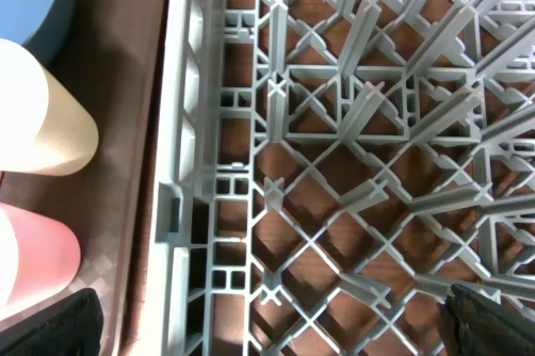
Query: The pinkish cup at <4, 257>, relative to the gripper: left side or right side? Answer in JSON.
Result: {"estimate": "left"}
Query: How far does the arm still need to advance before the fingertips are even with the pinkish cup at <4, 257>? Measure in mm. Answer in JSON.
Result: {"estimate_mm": 73}
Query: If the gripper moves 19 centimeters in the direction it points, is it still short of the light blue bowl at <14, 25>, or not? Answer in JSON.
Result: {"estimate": true}
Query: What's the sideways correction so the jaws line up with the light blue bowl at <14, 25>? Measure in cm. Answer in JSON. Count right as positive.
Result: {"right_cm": -21.3}
